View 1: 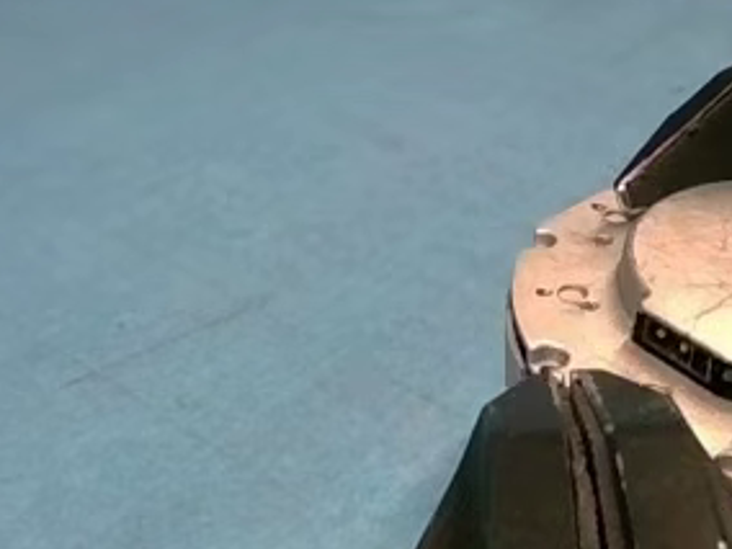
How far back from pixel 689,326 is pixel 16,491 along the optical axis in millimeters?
40 mm

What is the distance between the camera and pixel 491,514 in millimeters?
73 mm

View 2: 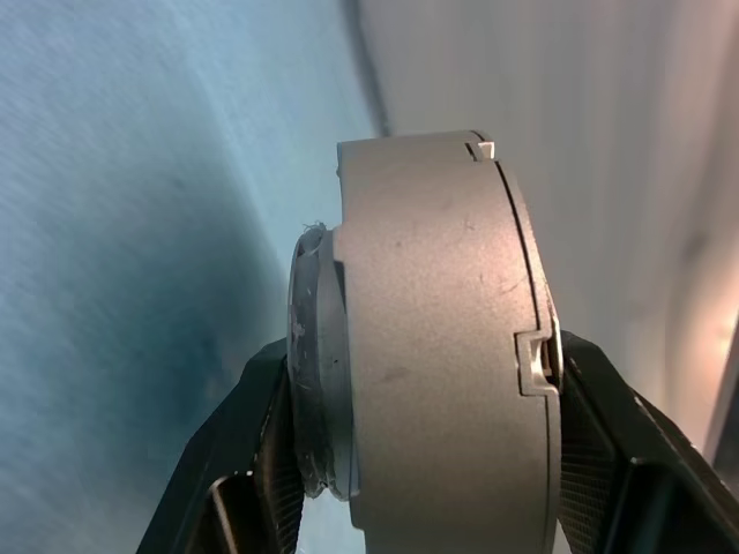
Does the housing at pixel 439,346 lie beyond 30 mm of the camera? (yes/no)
yes

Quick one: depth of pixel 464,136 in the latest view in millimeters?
94 mm

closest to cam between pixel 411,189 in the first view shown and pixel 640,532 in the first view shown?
pixel 640,532 in the first view shown

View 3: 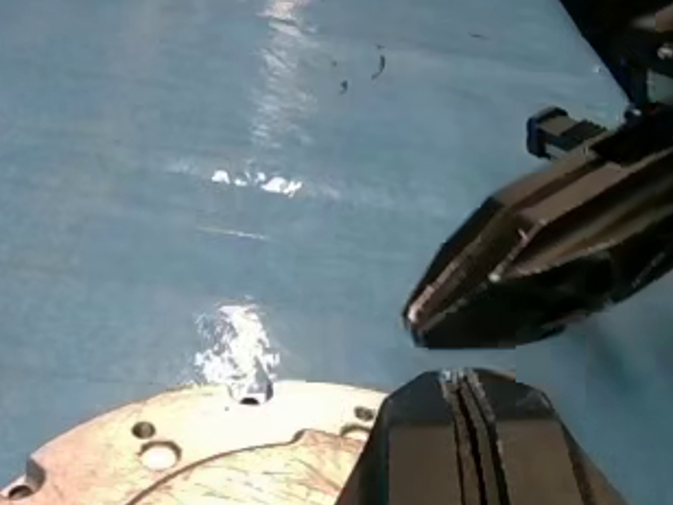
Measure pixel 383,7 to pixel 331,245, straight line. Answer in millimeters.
204 mm

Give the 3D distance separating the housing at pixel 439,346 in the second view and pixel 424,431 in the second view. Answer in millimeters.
12 mm

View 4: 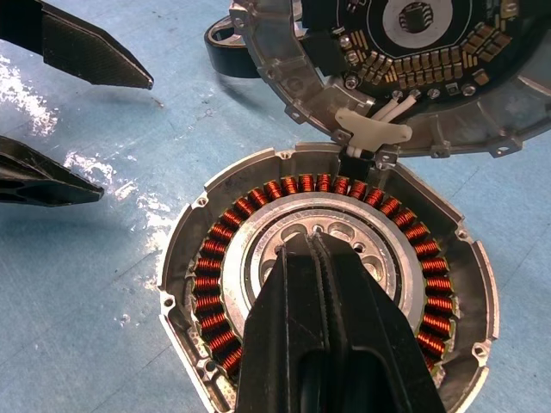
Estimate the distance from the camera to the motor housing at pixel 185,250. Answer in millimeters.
111 mm

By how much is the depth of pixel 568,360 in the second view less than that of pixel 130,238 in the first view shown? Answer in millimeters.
173 mm

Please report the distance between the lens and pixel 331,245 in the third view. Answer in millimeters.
267 mm

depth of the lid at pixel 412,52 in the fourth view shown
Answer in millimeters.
92 mm

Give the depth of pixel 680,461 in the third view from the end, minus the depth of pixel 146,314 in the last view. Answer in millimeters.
-68 mm

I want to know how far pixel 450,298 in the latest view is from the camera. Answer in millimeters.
102 mm

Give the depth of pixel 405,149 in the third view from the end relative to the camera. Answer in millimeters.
90 mm

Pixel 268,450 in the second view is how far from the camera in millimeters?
68 mm

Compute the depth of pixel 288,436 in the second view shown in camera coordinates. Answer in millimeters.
76 mm

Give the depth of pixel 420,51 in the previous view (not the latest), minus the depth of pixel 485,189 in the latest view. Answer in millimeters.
245 mm

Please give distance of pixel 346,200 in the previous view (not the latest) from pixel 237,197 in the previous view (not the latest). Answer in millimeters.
38 mm

